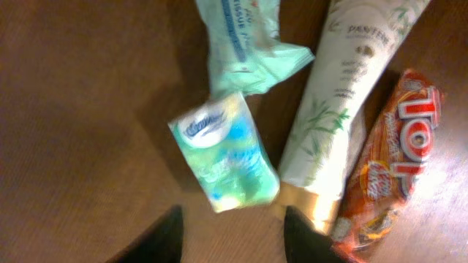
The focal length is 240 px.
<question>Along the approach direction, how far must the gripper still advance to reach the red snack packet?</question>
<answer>9.5 centimeters.</answer>
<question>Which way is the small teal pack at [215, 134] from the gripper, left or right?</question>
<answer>Left.</answer>
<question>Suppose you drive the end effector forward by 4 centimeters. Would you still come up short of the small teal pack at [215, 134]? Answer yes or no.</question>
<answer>Yes.</answer>
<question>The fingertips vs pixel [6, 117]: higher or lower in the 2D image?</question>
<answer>Lower.</answer>
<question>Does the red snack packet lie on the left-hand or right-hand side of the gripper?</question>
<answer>Right.</answer>
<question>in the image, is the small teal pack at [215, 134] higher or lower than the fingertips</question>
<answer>Higher.</answer>
